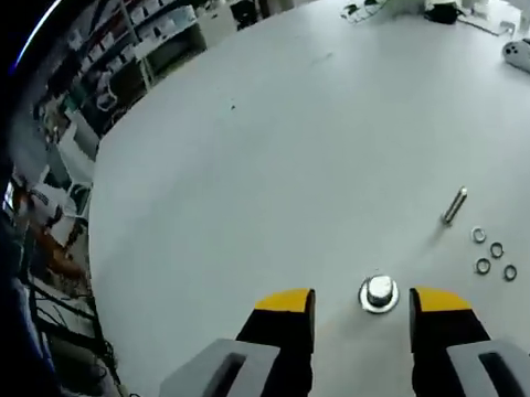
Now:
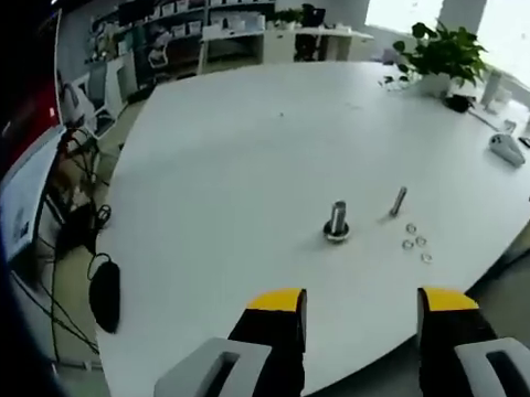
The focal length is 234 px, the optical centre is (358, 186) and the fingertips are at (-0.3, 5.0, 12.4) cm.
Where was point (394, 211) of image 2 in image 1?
[449, 217]
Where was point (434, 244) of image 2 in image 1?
[512, 246]
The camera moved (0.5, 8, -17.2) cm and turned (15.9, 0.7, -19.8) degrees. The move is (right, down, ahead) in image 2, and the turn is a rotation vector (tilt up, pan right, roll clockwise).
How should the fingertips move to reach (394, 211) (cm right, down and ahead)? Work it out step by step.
Same point in image 1: (449, 217)
Lens distortion: small
Without the rotation = (449, 217) rotated by (-15.9, -0.7, 19.8) degrees = (425, 319)
Parallax in y = 319 − 211 = 108 px
Pixels from centre = 319 − 186 = 133 px
Depth = (focal length × move down − pixels from centre × move ahead) ÷ parallax = (234 × 8 − 133 × (-17.2)) ÷ 108 = (1872 − (-2287.6)) ÷ 108 = 4159.6 ÷ 108 = 38.5 cm
Right of the camera = (x − centre x) × depth ÷ focal length = (394 − 358) × 38.5 ÷ 234 = 5.9 cm
Down from the camera = (y − centre y) × depth ÷ focal length = (211 − 186) × 38.5 ÷ 234 = 4.1 cm
Offset = (right, down, depth) − fingertips = (5.9, 4.1, 38.5) − (-0.3, 5.0, 12.4) = (6.2, -0.9, 26.1) cm
If I closed now, would that point be between the fingertips? no
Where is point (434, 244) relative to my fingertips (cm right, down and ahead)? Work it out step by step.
Same point in image 1: (512, 246)
Lens distortion: too large to triangulate
Depth by eye ≈ 35.8 cm
Right of the camera ≈ 12.3 cm
Down from the camera ≈ 9.5 cm
Offset = (right, down, depth) − fingertips = (12.3, 9.5, 35.8) − (-0.3, 5.0, 12.4) = (12.6, 4.5, 23.4) cm
If I closed now, would that point be between the fingertips? no
